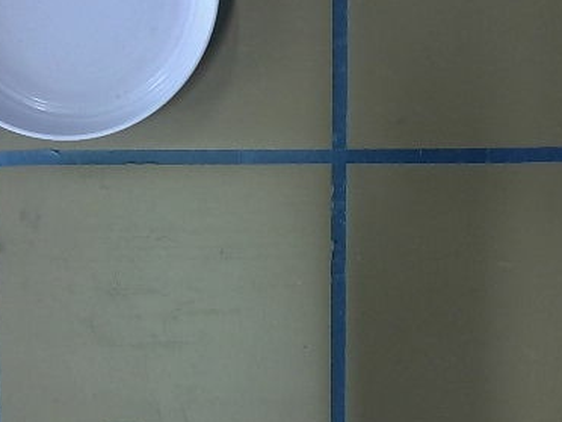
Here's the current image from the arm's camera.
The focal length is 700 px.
i need the depth for the point at x=130, y=377
In centimetres, please.
It's roughly 48.7 cm from the lens.
How far apart, point to point, are the point at x=130, y=377 and the point at x=221, y=0 in centimetres?
Straight line: 26.1 cm.
what depth is the point at x=221, y=0 at
In centimetres, please.
It's about 45.3 cm away.
What depth does the camera see the point at x=207, y=282 at in centimetres?
Its depth is about 47.6 cm.
